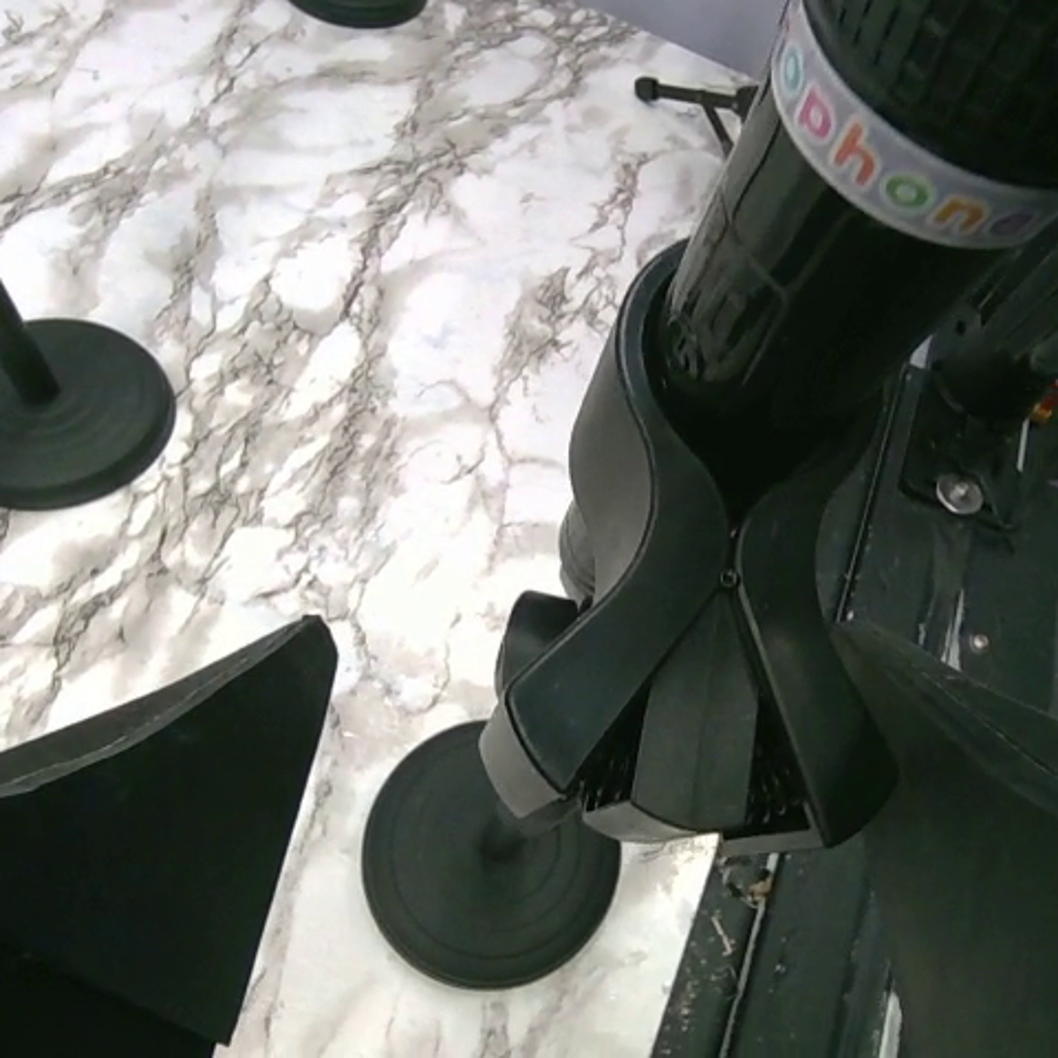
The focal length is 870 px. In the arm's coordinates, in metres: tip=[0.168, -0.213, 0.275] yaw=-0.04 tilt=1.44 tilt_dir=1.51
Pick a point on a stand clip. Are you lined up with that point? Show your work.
Stand clip: pixel (673, 554)
Where the gripper would land if it went straight down: (586, 648)
Gap right in the image ≈ 0.008 m
Gap up in the image ≈ 0.001 m
Image right, in the arm's axes = (cos(yaw), sin(yaw)) = (cos(-0.04), sin(-0.04)) = (0.999, -0.040)
Image up, in the arm's axes = (-sin(yaw), cos(yaw)) = (0.040, 0.999)
Move = gap right · image right + gap up · image up = 0.008 · (0.999, -0.040) + 0.001 · (0.040, 0.999) = (0.008, 0.001) m
Target = tip + move = (0.168, -0.213) + (0.008, 0.001) = (0.176, -0.212) m
Length of the move = √(0.008² + 0.001²) = 0.008 m
Lined up (within 0.02 m)? 0.008 < 0.02, so yes
